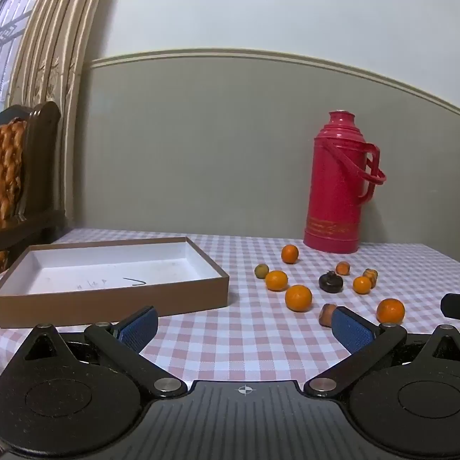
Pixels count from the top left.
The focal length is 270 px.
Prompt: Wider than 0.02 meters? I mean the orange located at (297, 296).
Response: Yes

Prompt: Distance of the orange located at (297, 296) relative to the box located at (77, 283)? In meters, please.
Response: 0.338 meters

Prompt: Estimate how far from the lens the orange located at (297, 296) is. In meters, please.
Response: The depth is 0.348 meters.

